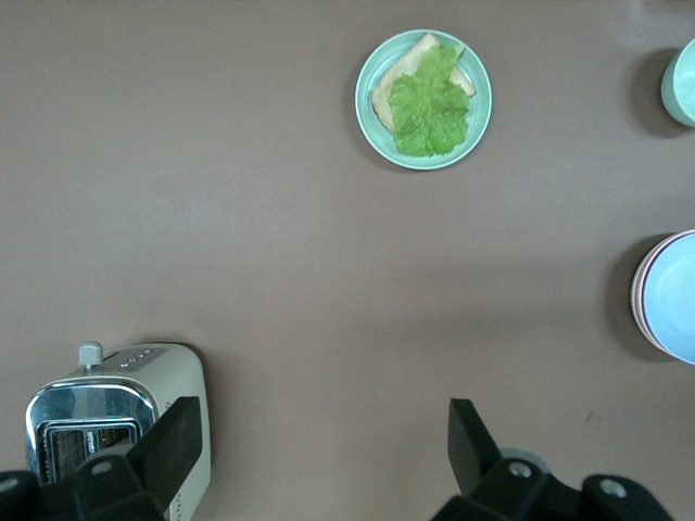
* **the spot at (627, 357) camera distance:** 67 centimetres
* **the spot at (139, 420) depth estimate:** 48 centimetres
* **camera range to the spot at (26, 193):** 63 centimetres
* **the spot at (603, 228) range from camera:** 65 centimetres
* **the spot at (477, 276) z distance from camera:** 65 centimetres
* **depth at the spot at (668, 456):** 68 centimetres
